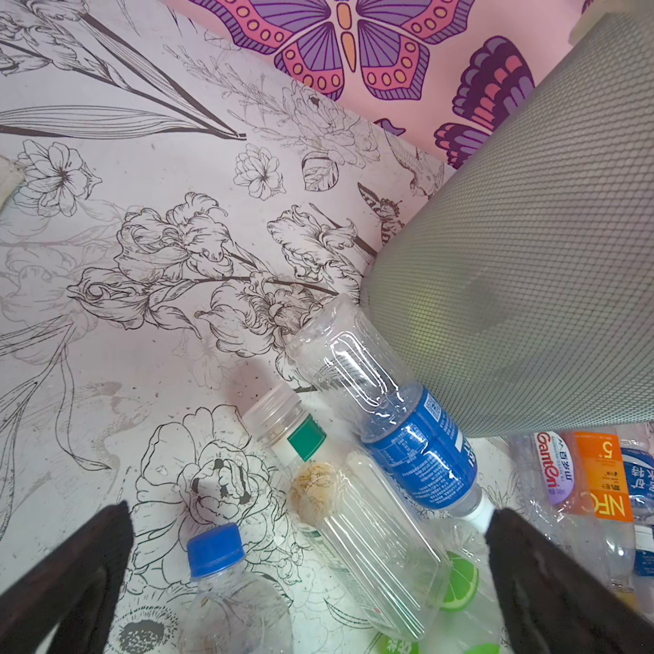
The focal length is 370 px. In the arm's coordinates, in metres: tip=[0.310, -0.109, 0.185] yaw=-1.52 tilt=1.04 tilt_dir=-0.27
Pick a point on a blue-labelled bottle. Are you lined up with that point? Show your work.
Blue-labelled bottle: at (419, 453)
Where the gripper would land, going straight down: (183, 529)
Offset right in the picture ≈ 0.149 m
Offset up in the picture ≈ 0.044 m
Picture right, in the arm's axes = (cos(yaw), sin(yaw)) = (cos(-1.52), sin(-1.52)) = (0.051, -0.999)
Picture up, in the arm's axes = (-sin(yaw), cos(yaw)) = (0.999, 0.051)
Move = offset right * picture right + offset up * picture up = 0.149 * (0.051, -0.999) + 0.044 * (0.999, 0.051) = (0.052, -0.147) m
New position = tip + move = (0.310, -0.109) + (0.052, -0.147) = (0.362, -0.256) m
Distance to move = sqrt(0.052^2 + (-0.147)^2) = 0.156 m
Lined up (within 0.02 m)? 0.156 >= 0.02, so no
